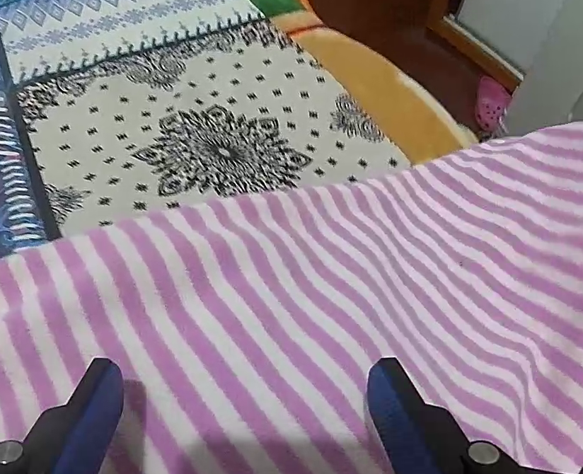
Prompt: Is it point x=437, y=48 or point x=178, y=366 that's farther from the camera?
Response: point x=437, y=48

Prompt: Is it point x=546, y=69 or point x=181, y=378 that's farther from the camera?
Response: point x=546, y=69

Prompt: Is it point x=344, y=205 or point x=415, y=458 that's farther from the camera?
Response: point x=344, y=205

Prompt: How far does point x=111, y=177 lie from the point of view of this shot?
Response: about 0.226 m

